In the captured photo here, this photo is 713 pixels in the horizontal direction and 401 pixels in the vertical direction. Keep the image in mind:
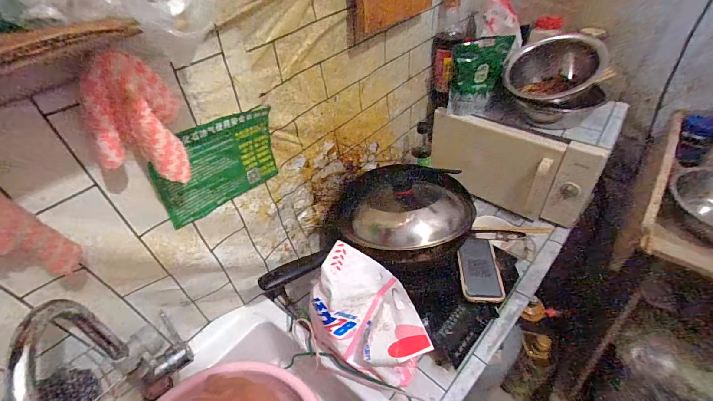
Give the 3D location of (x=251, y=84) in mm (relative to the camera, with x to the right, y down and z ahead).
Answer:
(-168, -184, 545)

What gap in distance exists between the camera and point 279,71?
0.58 metres

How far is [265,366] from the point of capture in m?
0.62

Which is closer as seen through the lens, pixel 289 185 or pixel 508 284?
pixel 289 185

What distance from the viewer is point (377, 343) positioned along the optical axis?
21.53 inches

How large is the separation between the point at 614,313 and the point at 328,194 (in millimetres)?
781

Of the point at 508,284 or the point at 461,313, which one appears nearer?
the point at 461,313

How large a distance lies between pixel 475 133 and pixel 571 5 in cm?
38.5

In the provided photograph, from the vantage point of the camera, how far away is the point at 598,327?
0.92 metres

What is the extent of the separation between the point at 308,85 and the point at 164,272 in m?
0.41

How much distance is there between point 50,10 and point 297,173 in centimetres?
45.8

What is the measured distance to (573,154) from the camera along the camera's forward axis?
0.77m

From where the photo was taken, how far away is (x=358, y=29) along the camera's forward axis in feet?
2.22

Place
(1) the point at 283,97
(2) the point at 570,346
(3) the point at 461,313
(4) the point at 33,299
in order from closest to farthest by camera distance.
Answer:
1. (4) the point at 33,299
2. (1) the point at 283,97
3. (3) the point at 461,313
4. (2) the point at 570,346

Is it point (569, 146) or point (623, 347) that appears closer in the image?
point (569, 146)

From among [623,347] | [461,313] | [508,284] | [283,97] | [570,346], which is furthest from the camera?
[570,346]

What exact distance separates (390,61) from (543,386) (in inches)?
43.64

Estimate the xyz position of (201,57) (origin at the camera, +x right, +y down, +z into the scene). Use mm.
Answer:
(-215, -199, 473)

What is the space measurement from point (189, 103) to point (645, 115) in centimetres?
107.6

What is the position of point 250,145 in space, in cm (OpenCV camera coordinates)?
(-18.3, -9.5, 58.7)

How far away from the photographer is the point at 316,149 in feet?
2.35

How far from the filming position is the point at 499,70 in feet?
2.75

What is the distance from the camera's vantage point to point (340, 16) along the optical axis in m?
0.63
